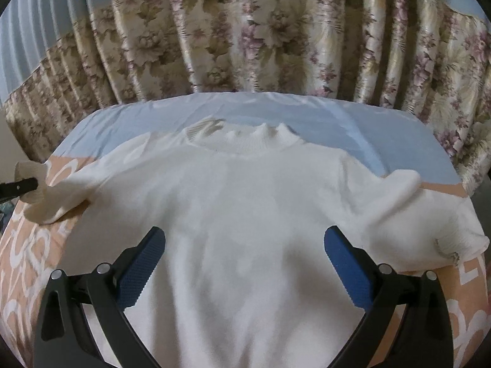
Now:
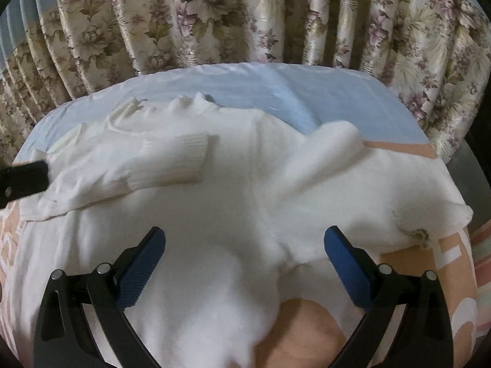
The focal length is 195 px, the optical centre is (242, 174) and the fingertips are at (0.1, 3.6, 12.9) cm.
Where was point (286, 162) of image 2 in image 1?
[370, 199]
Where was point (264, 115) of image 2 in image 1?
[347, 155]
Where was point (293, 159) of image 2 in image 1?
[375, 197]
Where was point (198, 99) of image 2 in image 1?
[283, 130]
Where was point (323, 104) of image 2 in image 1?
[385, 147]
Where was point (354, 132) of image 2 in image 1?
[417, 178]
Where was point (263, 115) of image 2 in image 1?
[346, 155]
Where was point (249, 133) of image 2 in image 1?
[335, 170]
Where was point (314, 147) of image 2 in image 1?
[388, 188]
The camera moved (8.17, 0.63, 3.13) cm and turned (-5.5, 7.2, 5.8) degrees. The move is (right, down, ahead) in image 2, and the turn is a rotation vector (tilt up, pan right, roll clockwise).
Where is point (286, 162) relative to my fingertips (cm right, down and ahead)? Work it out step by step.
Match in image 1: (370, 199)
Lens distortion: too large to triangulate
Depth by eye: about 17.2 cm
Right of the camera = (x - centre x) * depth / focal length = (286 - 242) * 17.2 / 195 = 3.9 cm
Down from the camera = (y - centre y) * depth / focal length = (162 - 174) * 17.2 / 195 = -1.1 cm
Offset = (right, down, depth) - fingertips = (3.9, -1.1, 17.2) - (0.1, 3.6, 12.9) = (3.8, -4.7, 4.3) cm
Is that point where the fingertips would close? no
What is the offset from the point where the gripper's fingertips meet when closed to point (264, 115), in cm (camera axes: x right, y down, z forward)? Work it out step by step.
Match in image 1: (347, 155)
Lens distortion: too large to triangulate
Depth by eye: about 21.9 cm
Right of the camera: about 2.6 cm
Down from the camera: about -6.8 cm
Offset = (right, down, depth) - fingertips = (2.6, -6.8, 21.9) - (0.1, 3.6, 12.9) = (2.5, -10.4, 9.0) cm
Is that point where the fingertips would close? no
